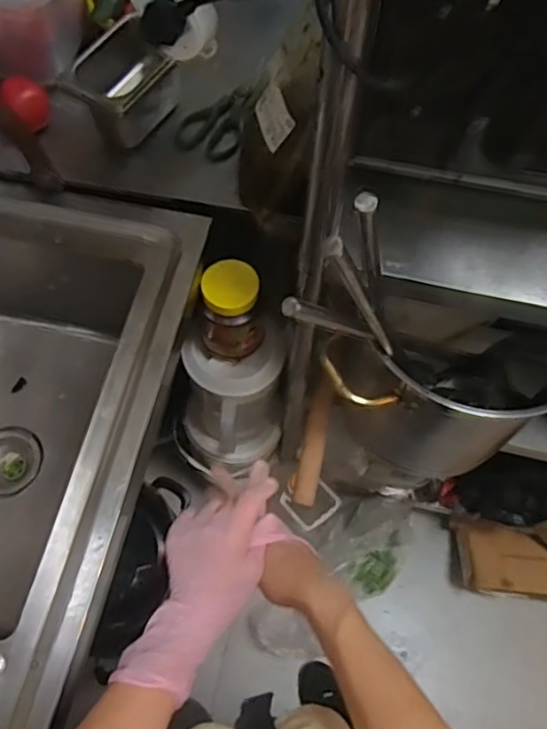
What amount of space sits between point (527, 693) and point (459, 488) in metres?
0.498

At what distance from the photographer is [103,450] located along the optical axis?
718mm

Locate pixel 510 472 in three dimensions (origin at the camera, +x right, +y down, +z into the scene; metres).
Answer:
(0.441, 0.205, 1.170)

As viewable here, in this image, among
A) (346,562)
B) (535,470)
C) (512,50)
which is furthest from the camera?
(346,562)

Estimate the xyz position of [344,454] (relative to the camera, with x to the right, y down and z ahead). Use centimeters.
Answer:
(13.8, 17.9, 121.5)

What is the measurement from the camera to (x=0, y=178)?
910 millimetres

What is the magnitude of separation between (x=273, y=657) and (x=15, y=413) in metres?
0.741

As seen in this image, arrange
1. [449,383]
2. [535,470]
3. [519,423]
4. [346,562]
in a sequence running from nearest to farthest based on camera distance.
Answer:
[519,423] → [449,383] → [535,470] → [346,562]

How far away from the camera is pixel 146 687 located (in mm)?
438

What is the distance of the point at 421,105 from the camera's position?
0.642 meters

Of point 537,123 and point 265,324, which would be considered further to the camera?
point 265,324

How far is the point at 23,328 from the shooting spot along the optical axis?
119.2cm

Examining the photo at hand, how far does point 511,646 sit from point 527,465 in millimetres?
475

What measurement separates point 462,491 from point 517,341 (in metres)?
0.426

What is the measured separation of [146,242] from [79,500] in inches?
14.01

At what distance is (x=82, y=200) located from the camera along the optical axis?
908mm

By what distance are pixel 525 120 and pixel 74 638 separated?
68.9 centimetres

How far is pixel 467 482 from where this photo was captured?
121.6 cm

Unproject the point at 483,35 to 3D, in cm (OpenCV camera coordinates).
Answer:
(18.6, -29.0, 58.0)

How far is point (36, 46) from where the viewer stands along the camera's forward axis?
0.920m

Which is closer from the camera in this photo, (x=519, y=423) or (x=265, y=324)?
(x=519, y=423)

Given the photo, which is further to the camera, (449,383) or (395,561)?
(395,561)

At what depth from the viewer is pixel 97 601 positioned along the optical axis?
0.672 metres
